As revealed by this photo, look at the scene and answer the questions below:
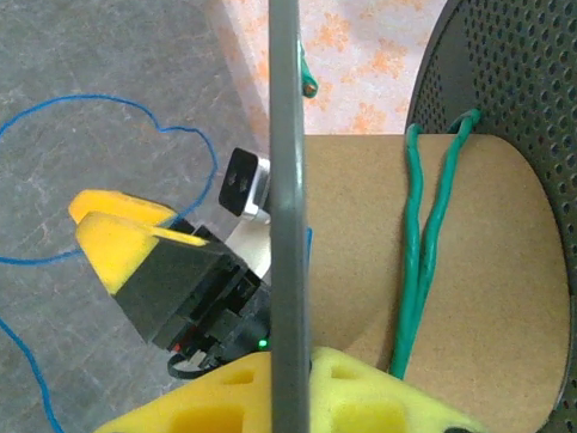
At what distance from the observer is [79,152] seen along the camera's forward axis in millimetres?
482

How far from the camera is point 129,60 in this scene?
1.856 ft

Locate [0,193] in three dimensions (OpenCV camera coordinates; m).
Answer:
(-0.253, -0.021, 0.412)

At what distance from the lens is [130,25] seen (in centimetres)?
58.2

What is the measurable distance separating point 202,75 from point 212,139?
0.320 ft

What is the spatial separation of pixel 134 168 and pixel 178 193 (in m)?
0.07

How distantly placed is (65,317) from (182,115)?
297 mm

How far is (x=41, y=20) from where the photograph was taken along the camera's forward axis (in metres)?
0.48

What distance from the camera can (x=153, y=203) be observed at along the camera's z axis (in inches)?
11.87

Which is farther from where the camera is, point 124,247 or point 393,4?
point 393,4

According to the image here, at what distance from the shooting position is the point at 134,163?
0.53 meters

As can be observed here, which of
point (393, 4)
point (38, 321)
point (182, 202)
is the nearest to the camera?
point (38, 321)

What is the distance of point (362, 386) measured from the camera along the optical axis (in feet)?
0.25

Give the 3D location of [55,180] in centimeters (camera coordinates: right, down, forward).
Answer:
(-22.6, -3.5, 45.5)

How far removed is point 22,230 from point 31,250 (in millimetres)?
20

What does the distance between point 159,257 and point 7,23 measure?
1.226 ft

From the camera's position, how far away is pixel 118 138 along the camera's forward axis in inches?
20.71

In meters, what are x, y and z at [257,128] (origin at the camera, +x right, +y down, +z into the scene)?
(-0.049, -0.139, 0.739)

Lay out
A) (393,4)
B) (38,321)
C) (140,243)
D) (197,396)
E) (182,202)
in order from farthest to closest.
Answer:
(393,4) > (182,202) > (38,321) > (140,243) > (197,396)

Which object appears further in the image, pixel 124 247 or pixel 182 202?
pixel 182 202

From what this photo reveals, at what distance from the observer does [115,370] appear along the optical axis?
45.6 centimetres

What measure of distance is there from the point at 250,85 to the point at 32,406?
1.770ft

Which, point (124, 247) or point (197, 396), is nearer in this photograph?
point (197, 396)
